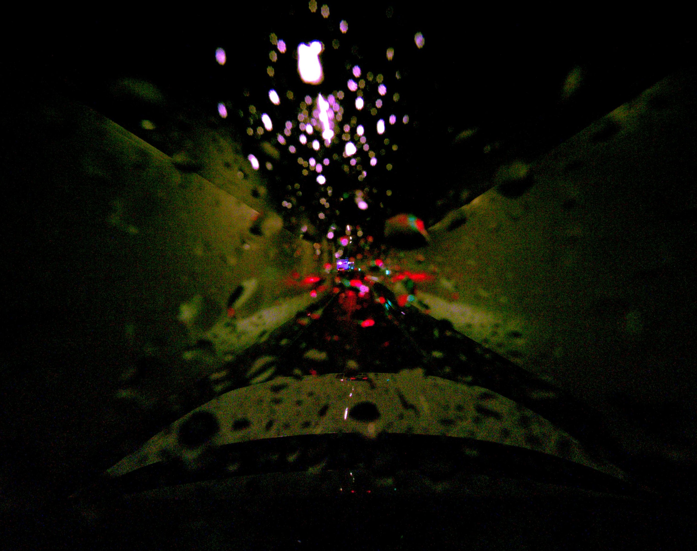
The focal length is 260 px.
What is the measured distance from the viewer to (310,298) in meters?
12.8

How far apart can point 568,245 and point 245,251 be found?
540 centimetres

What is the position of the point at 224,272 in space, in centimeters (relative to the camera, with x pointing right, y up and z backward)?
(-225, 2, -454)

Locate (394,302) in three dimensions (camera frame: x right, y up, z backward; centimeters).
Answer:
(206, -142, -1318)

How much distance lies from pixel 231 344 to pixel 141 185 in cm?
293

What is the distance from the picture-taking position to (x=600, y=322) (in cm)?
267

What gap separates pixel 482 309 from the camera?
17.5 ft

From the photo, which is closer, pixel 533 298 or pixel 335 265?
pixel 533 298

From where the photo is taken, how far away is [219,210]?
447 centimetres

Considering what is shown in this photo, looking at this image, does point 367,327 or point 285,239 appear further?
point 285,239

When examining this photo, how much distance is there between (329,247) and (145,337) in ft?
64.3

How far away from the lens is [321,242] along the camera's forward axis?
1732 centimetres

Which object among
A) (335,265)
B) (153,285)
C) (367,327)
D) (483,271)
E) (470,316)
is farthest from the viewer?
(335,265)

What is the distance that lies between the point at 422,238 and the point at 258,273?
6.29m

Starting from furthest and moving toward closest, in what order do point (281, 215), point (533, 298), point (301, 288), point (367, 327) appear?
point (301, 288)
point (281, 215)
point (367, 327)
point (533, 298)

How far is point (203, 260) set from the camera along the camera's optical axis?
13.0 ft

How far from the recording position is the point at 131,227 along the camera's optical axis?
8.93 ft

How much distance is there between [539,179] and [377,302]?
34.5 feet

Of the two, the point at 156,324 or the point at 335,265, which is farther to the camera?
the point at 335,265

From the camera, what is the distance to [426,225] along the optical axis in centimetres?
914

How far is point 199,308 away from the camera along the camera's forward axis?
12.6 feet

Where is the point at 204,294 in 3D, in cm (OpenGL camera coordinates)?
(-227, -30, -396)

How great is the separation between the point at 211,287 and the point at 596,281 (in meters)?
5.02
